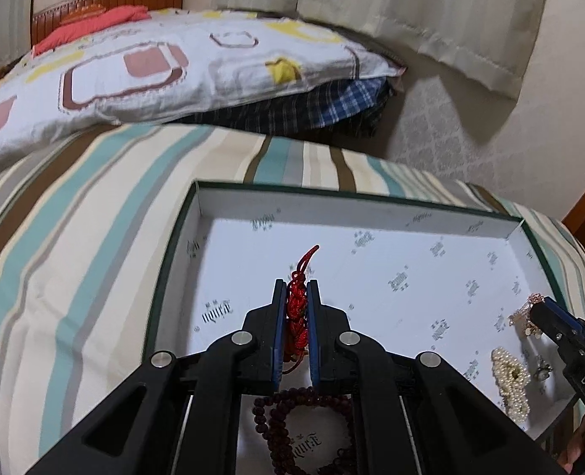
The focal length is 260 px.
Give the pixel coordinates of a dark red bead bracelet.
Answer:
(296, 436)

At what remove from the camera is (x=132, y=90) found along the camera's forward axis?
1.051 ft

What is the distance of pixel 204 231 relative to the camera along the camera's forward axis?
0.176m

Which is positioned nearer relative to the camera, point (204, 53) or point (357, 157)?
point (357, 157)

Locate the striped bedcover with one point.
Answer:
[66, 268]

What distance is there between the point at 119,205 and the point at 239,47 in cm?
48.8

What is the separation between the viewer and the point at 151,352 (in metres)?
0.095

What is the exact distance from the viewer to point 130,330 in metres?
0.124

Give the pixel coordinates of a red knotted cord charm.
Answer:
(296, 310)

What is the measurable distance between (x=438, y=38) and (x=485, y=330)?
0.778m

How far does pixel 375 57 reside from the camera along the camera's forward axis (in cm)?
61.0

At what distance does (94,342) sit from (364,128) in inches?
37.39

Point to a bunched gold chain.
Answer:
[524, 314]

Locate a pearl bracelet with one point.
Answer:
[511,377]

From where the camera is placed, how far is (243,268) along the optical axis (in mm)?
164

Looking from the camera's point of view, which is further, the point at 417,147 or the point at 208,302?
the point at 417,147

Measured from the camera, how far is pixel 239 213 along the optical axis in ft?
0.600

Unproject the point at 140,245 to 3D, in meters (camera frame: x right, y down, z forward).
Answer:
(-0.107, 0.006, 0.160)

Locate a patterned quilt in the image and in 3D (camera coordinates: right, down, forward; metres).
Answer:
[149, 67], at (-0.273, -0.316, 0.354)

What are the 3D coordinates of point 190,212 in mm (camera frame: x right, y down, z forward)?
(-65, -15, 156)

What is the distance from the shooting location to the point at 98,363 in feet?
0.343

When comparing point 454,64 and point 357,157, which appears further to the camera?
point 454,64

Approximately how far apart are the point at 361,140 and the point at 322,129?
379 mm
